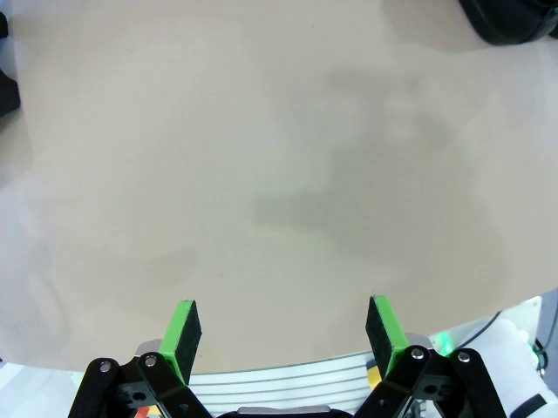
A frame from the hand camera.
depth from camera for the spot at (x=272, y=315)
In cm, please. approx. 32.6 cm
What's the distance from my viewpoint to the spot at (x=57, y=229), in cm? approx. 33.0 cm
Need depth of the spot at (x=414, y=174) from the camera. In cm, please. approx. 26.6 cm
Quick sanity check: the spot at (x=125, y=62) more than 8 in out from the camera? yes
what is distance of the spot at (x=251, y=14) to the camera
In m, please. approx. 0.241 m
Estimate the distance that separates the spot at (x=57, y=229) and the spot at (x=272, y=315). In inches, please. approx. 11.3 in
